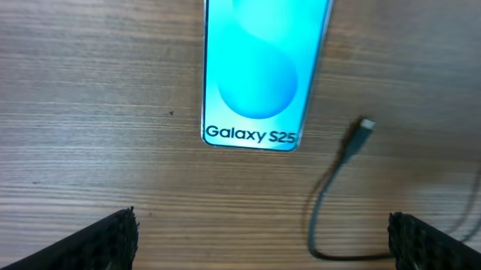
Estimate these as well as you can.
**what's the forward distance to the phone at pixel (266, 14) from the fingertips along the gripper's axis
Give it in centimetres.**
Approximately 9.6 centimeters.

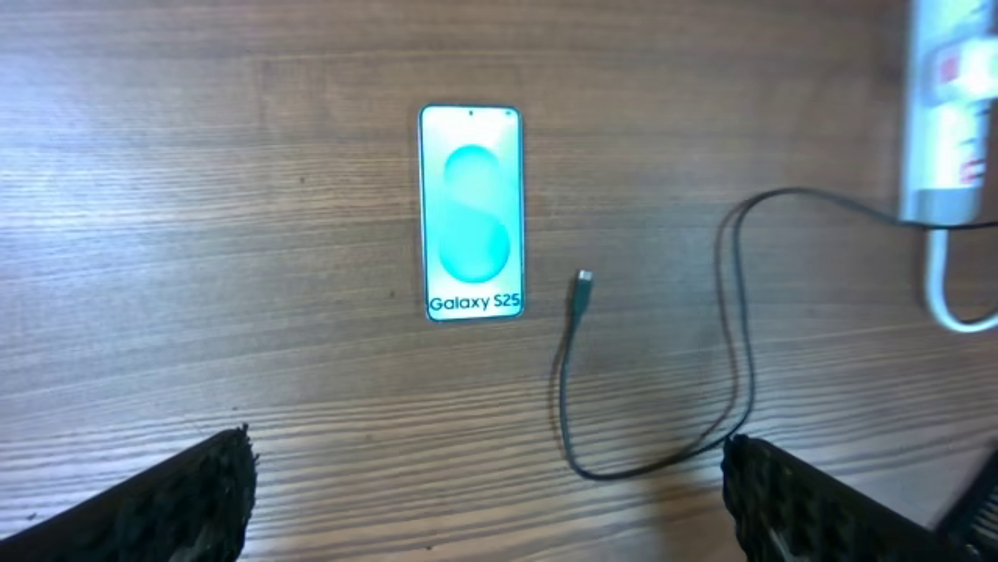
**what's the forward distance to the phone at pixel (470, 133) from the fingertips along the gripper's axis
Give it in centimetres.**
Approximately 28.0 centimeters.

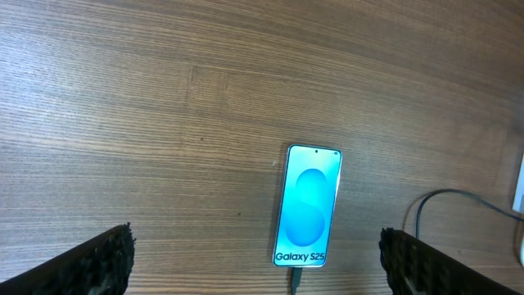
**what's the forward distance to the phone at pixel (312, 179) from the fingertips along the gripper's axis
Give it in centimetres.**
Approximately 19.5 centimeters.

